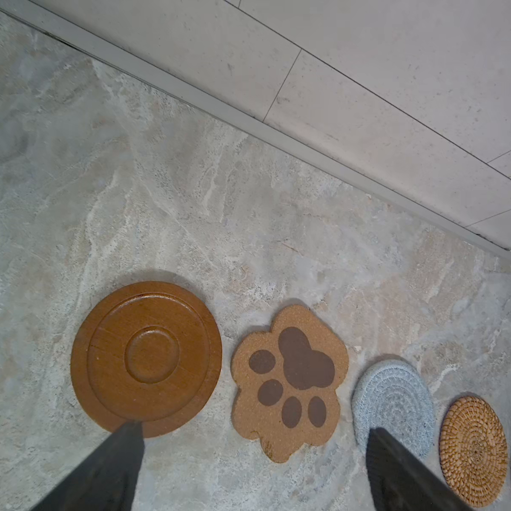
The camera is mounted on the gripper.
Looking at the brown disc at 145,357 and the blue-grey knit round coaster at 392,403, the one further back is the blue-grey knit round coaster.
The brown wooden coaster at 290,363 is at a depth of 26.5 centimeters.
The span of the brown wooden coaster at 290,363 from edge to edge is 11.9 centimeters.
